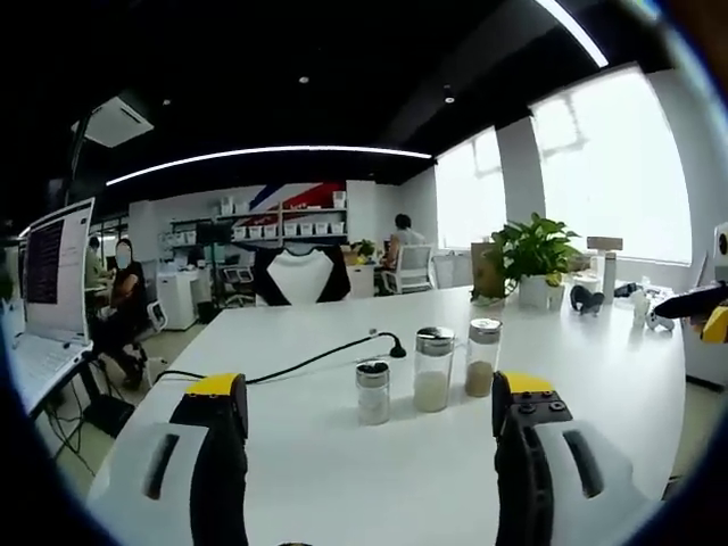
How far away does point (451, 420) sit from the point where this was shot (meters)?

0.278 meters

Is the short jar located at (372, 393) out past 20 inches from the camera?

No

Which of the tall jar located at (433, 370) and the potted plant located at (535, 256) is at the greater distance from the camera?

The potted plant

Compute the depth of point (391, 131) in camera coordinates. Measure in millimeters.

3311 millimeters

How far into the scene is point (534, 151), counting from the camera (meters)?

2.009 meters

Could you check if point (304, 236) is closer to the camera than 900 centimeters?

Yes

